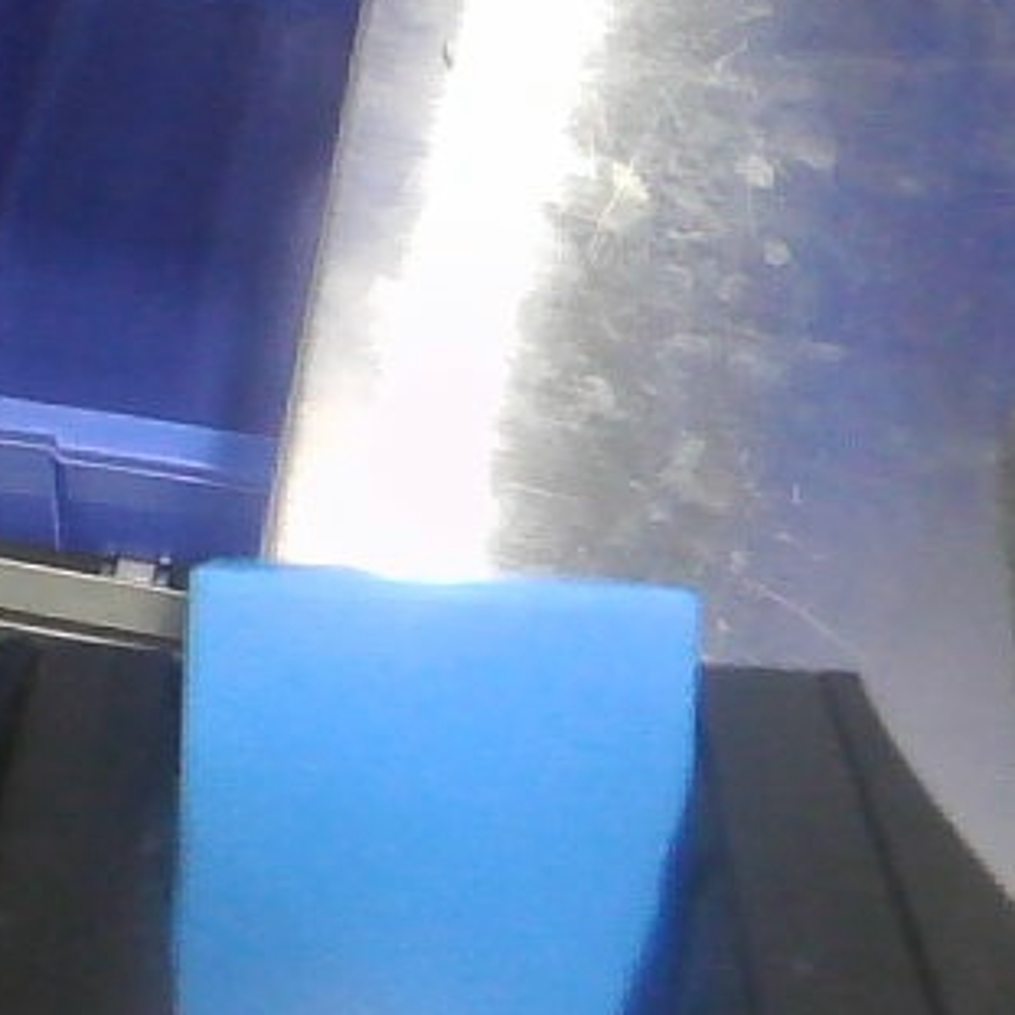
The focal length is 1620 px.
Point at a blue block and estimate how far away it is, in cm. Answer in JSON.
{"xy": [438, 775], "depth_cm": 10.3}
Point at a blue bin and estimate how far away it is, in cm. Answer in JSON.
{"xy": [63, 344], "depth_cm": 89.6}
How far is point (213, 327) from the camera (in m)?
0.934
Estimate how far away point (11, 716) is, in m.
0.102
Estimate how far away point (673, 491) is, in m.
0.307
